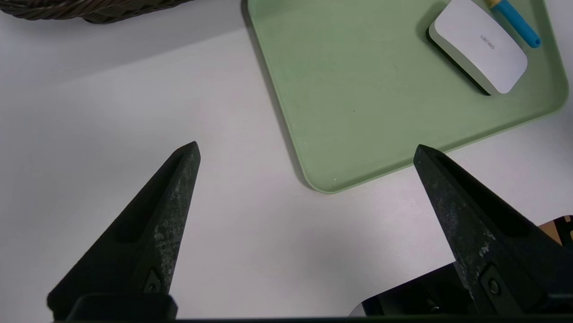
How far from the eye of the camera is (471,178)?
97 mm

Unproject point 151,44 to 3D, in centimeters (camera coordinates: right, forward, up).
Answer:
(-15.7, 33.6, 13.9)

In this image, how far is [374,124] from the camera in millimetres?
364

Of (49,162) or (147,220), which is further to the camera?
(49,162)

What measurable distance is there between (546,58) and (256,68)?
1.301 ft

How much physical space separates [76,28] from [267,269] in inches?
14.05

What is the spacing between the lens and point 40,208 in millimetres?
320

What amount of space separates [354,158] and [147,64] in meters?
0.271

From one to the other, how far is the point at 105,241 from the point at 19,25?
393mm

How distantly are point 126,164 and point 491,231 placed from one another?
34.9 cm

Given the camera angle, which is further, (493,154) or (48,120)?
(493,154)

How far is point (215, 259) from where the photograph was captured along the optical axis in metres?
0.342

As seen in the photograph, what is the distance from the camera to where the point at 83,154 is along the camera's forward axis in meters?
0.326

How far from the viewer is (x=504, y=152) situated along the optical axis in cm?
38.5

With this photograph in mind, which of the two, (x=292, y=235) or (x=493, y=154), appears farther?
(x=493, y=154)

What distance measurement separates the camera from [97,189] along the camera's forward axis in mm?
327

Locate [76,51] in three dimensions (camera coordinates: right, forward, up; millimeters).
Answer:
(-240, 326, 128)

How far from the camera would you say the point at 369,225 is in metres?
0.363

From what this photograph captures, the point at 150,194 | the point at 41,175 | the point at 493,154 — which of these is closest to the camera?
the point at 150,194

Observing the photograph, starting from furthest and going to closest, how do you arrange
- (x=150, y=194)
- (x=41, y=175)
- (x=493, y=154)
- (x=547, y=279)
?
(x=493, y=154)
(x=41, y=175)
(x=150, y=194)
(x=547, y=279)

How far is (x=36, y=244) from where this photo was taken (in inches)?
12.58

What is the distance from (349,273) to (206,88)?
0.940ft

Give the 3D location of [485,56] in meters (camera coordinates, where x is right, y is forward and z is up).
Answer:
(0.244, 0.348, 0.130)
